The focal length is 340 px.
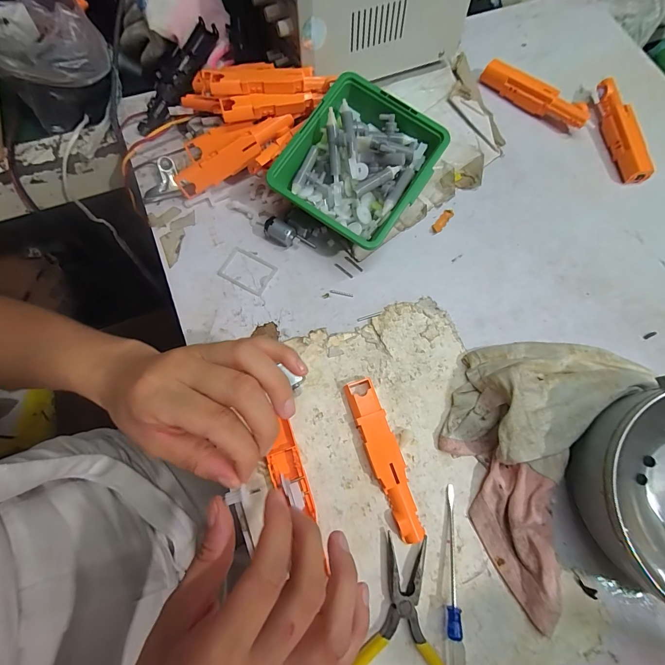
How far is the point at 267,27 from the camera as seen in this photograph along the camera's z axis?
31.8cm

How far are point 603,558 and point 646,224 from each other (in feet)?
0.988

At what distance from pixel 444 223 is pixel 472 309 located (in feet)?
0.294

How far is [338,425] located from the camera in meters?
0.265

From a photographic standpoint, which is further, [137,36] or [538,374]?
[137,36]

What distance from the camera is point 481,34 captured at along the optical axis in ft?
1.304

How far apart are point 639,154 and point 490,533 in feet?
1.242

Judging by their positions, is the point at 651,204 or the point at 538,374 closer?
the point at 538,374

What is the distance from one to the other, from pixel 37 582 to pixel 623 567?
1.347 feet

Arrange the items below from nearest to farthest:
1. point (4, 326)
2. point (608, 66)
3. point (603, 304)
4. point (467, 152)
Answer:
point (4, 326), point (603, 304), point (467, 152), point (608, 66)

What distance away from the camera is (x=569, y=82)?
378 millimetres

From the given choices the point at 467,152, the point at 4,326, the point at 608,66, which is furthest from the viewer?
the point at 608,66

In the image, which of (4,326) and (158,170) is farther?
(158,170)

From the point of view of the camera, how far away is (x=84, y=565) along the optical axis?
0.873 feet

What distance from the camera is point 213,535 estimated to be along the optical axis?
6.71 inches

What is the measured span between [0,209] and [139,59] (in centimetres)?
22.3

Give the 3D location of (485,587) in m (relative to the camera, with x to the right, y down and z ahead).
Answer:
(0.108, 0.180, 0.237)

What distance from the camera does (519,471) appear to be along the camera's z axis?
0.806 ft

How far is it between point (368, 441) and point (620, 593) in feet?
0.669

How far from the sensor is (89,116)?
364 mm

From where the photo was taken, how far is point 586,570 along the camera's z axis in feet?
0.793

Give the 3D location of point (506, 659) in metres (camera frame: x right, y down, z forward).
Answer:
(0.116, 0.219, 0.226)

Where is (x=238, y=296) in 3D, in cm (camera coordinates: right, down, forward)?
(-8.2, -3.2, 29.5)
